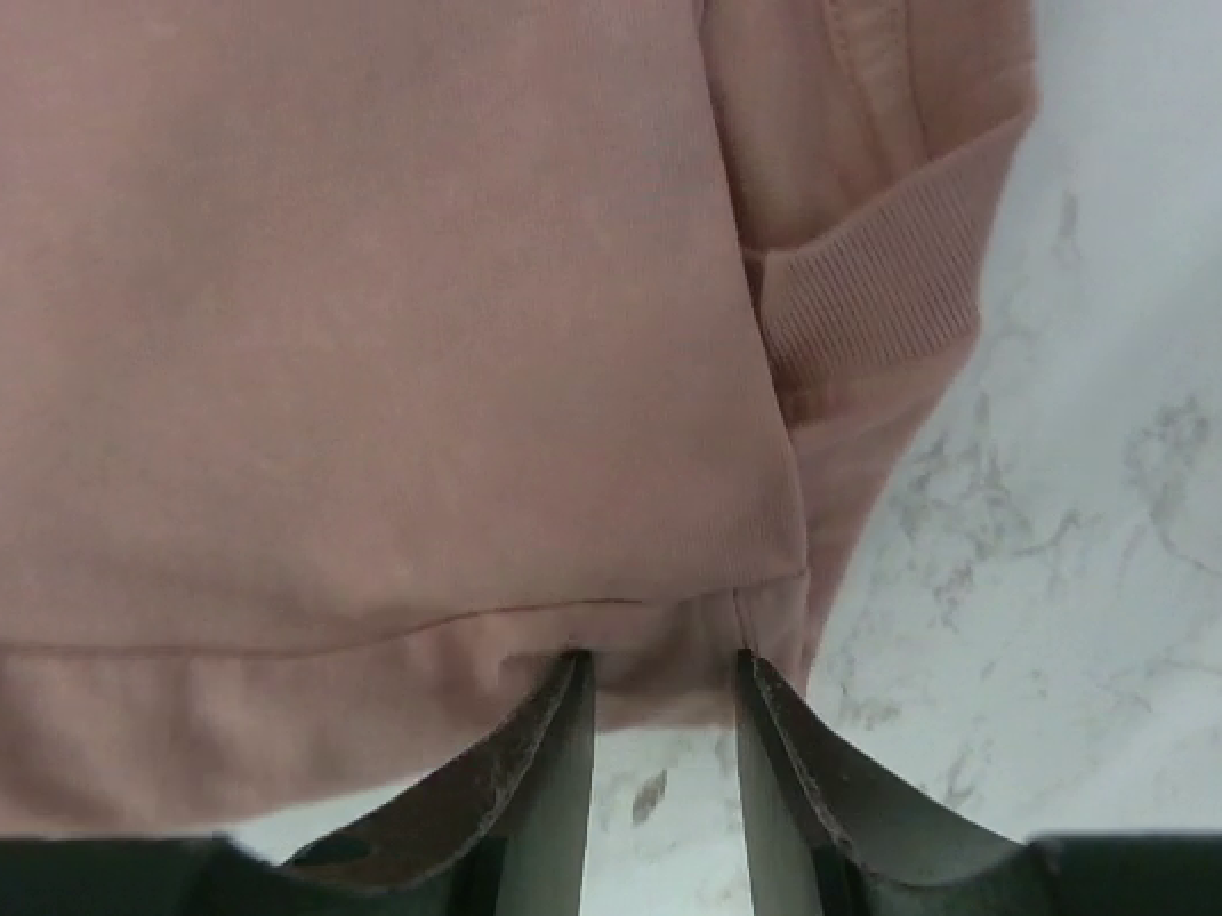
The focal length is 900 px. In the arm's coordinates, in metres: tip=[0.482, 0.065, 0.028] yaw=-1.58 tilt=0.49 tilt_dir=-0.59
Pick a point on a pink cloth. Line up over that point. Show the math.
Pink cloth: pixel (416, 348)
Going straight down, the gripper lands at: (653, 655)
Offset right in the picture ≈ -0.032 m
Offset up in the picture ≈ 0.054 m
Picture right, in the arm's axes = (cos(yaw), sin(yaw)) = (cos(-1.58), sin(-1.58)) = (-0.009, -1.000)
Picture up, in the arm's axes = (-sin(yaw), cos(yaw)) = (1.000, -0.009)
Move = offset right · picture right + offset up · picture up = -0.032 · (-0.009, -1.000) + 0.054 · (1.000, -0.009) = (0.054, 0.032) m
New position = tip + move = (0.482, 0.065) + (0.054, 0.032) = (0.536, 0.097) m
Distance to move = √(0.054² + 0.032²) = 0.063 m
Lined up already (within 0.02 m)? 0.063 ≥ 0.02, so no
